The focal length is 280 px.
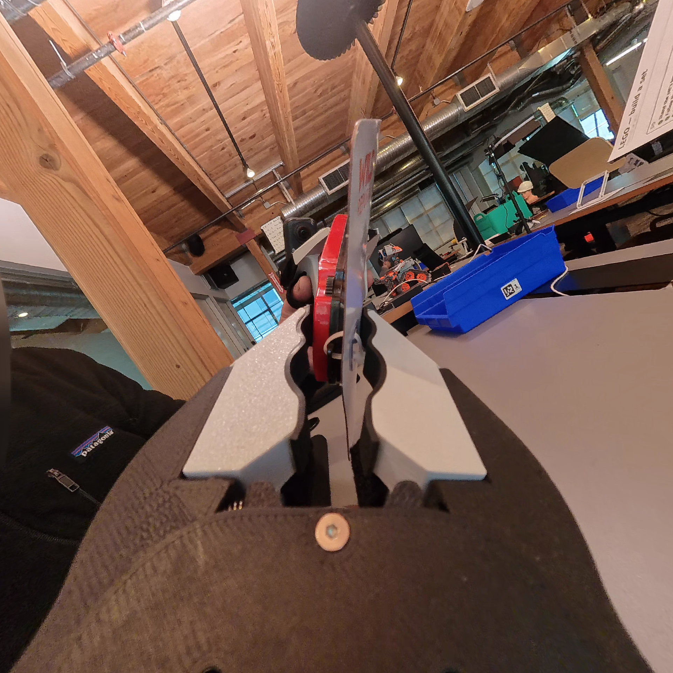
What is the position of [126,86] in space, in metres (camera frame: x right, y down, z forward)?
(-1.622, -1.937, 2.192)

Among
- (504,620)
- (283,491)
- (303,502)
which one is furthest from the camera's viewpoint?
(283,491)

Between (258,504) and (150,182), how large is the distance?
178.14 inches

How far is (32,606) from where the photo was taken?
0.666 feet

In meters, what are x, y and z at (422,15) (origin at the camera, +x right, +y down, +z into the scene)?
(1.066, -4.002, 3.534)

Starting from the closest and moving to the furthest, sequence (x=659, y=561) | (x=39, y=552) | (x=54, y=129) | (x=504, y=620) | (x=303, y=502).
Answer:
(x=504, y=620), (x=659, y=561), (x=39, y=552), (x=303, y=502), (x=54, y=129)

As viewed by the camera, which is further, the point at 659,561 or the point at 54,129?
the point at 54,129

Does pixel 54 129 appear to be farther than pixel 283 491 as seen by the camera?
Yes

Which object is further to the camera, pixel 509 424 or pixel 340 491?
pixel 340 491

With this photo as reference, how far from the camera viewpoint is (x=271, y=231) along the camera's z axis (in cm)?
295.4

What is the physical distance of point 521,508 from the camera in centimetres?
5.7

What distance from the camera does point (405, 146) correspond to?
16.047ft

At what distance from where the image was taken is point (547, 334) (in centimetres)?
42.4

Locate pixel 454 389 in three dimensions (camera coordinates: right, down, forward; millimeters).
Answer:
(36, 16, 85)

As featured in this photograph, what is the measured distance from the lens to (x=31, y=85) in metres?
0.73

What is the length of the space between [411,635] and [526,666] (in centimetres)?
1.5

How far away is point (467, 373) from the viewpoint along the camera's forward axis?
0.45 meters

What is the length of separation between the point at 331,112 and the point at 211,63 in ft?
6.76

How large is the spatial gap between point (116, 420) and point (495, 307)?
2.250ft

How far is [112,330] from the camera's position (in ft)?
2.47

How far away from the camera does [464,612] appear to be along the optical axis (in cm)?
4.1

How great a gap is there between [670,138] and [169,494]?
4.25 metres

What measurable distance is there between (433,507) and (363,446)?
0.90 inches
